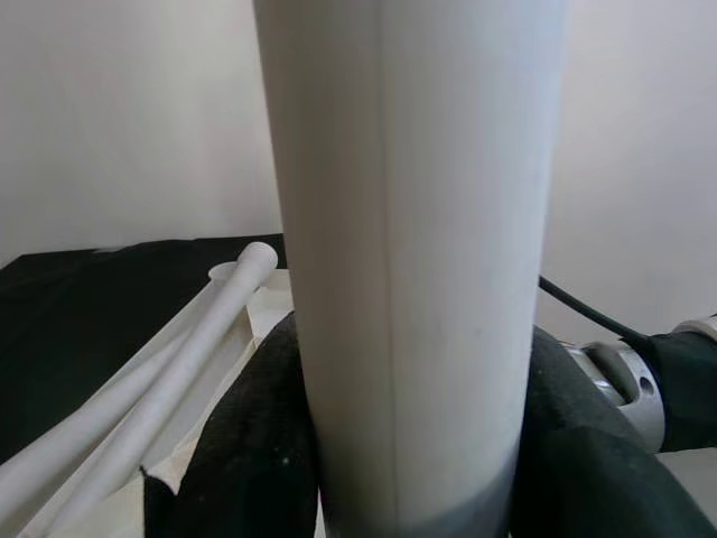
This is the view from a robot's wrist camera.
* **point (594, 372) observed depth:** 8.7 in
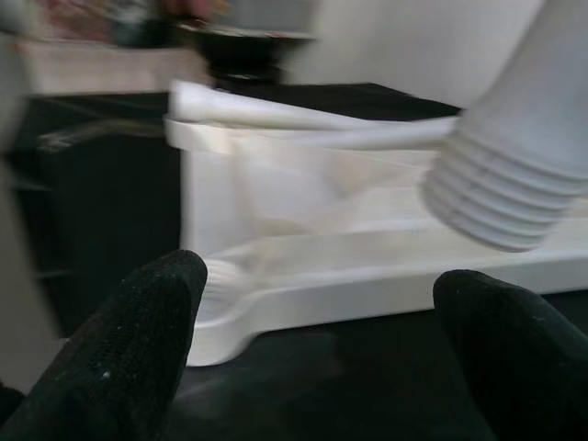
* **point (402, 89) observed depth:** 35.2 in
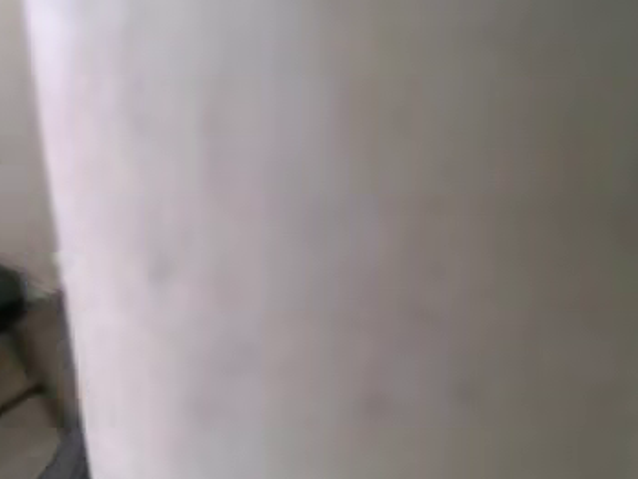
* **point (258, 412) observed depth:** 2.1 in
